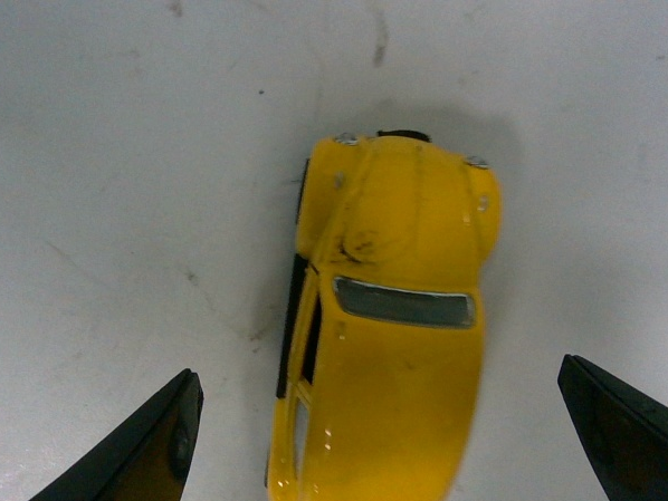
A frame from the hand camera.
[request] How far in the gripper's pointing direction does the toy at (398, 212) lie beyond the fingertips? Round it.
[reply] about 0.01 m
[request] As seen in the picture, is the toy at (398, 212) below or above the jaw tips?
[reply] above
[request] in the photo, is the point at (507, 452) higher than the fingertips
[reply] no
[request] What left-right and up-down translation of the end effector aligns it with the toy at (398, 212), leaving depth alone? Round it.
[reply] 0.01 m to the right / 0.03 m up
